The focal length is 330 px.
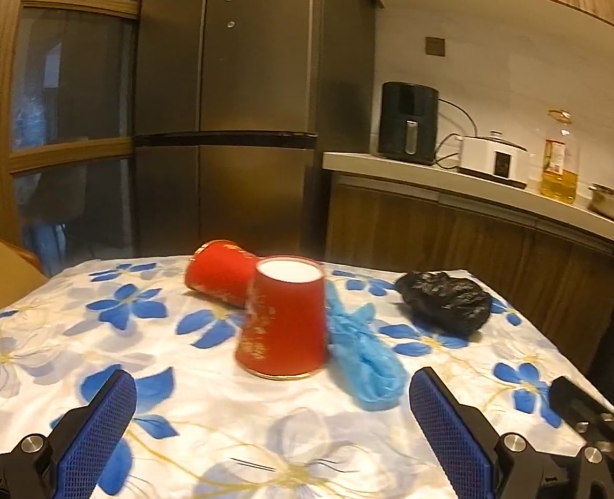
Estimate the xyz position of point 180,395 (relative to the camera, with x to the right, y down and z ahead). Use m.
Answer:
(-0.088, 0.102, 0.205)

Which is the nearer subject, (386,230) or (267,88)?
(267,88)

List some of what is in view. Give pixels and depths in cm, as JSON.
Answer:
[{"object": "crumpled blue glove", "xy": [360, 353], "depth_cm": 25.4}, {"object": "upturned cup", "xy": [283, 319], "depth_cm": 23.1}, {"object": "balled black bag", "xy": [443, 302], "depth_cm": 32.3}, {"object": "table", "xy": [7, 350], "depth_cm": 19.2}]

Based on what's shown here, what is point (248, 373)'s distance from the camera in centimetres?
24.4

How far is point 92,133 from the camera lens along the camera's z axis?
98.7 cm

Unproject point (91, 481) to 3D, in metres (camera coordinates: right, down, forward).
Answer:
(-0.056, 0.061, 0.058)

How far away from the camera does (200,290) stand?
34.3 cm

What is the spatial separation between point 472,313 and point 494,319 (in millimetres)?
134

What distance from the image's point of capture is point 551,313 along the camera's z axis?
767 millimetres

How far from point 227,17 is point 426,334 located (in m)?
0.971

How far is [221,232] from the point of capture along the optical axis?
1.007m

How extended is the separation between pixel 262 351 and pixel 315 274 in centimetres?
7.1

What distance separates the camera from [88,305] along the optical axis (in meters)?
0.302

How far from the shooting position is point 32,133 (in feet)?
2.469

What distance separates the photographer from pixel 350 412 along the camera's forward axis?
0.708 ft

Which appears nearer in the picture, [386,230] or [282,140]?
[282,140]

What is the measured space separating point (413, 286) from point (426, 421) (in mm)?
274

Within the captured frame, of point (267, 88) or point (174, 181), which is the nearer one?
point (267, 88)
